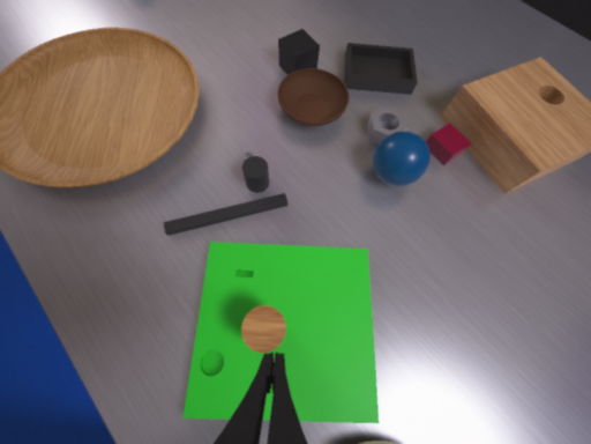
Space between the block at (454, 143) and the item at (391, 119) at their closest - 2.8 centimeters
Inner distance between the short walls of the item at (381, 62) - 7.8 centimeters
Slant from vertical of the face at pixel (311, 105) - 90°
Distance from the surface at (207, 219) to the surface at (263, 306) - 11.8 centimeters
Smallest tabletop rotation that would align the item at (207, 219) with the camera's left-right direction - 16°
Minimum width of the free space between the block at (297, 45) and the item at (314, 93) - 0.6 centimeters
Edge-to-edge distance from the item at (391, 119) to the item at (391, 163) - 0.8 centimeters
